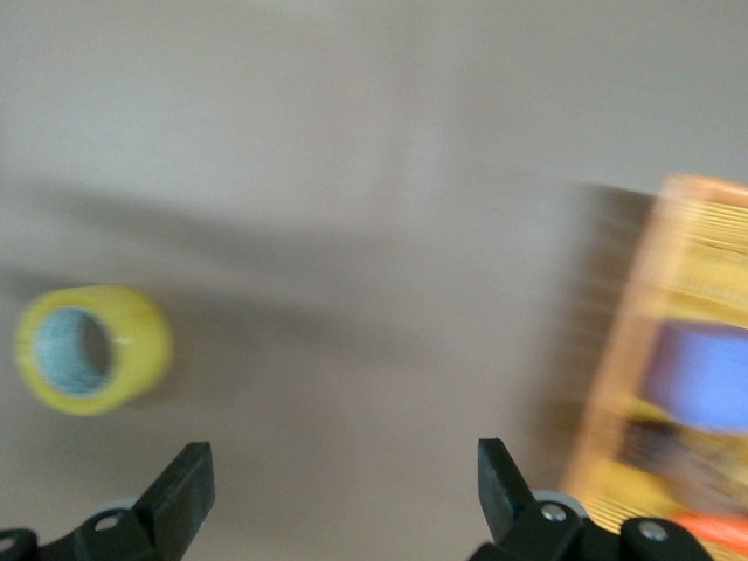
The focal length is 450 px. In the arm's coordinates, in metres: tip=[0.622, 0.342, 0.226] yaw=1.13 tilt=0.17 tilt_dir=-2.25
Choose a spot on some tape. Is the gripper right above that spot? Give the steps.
Tape: pixel (53, 359)
Spot straight below the gripper: (405, 332)
Offset right in the image ~ -0.289 m
Offset up in the image ~ -0.018 m
Image right, in the arm's axes = (cos(yaw), sin(yaw)) = (cos(1.13), sin(1.13)) = (0.427, 0.904)
Image up, in the arm's axes = (-sin(yaw), cos(yaw)) = (-0.904, 0.427)
Move = offset right * image right + offset up * image up = -0.289 * (0.427, 0.904) + (-0.018) * (-0.904, 0.427) = (-0.107, -0.269) m
Target = tip + move = (0.622, 0.342) + (-0.107, -0.269) = (0.515, 0.073) m
Length of the move = sqrt((-0.107)**2 + (-0.269)**2) = 0.289 m
Lined up (within 0.02 m)? 0.289 >= 0.02, so no
